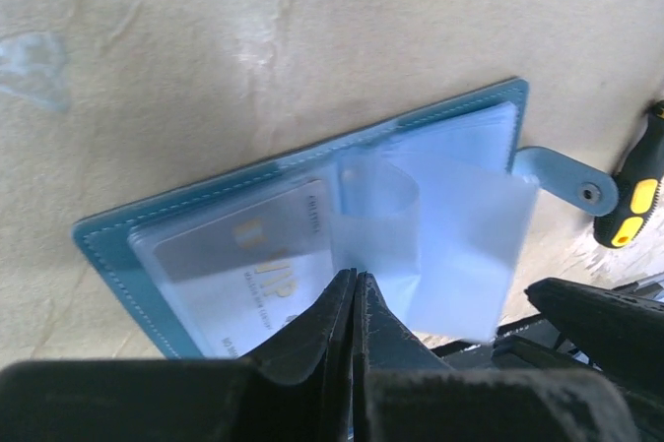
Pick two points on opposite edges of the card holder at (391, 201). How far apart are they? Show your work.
True size ~ 14.7 cm
Opposite edges: (141, 326), (533, 198)
Size in pixels = sqrt((533 - 141)**2 + (326 - 198)**2) = 412 px
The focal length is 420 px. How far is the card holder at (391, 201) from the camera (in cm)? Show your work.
Distance from the camera = focal length * true size / size in pixels = 420 * 14.7 / 412 = 15.0 cm
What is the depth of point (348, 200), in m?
0.147
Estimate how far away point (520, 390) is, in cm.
3.2
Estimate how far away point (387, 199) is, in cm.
15.1
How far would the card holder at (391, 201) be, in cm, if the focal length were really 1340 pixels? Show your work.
Distance from the camera = focal length * true size / size in pixels = 1340 * 14.7 / 412 = 47.8 cm
